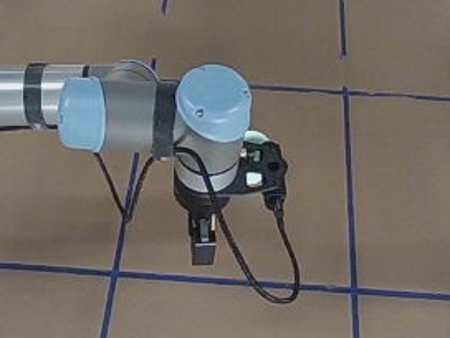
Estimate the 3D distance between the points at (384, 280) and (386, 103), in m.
0.364
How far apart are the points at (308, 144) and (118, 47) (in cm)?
45.8
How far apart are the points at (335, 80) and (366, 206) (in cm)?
28.6
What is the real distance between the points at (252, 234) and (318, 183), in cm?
15.8
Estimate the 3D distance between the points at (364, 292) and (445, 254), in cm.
16.2
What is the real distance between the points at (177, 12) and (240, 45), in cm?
17.1
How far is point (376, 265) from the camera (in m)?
1.033
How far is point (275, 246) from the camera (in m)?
1.055
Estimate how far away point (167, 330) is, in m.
0.974
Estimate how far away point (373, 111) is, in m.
1.217
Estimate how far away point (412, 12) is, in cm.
137.3
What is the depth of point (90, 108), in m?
0.606
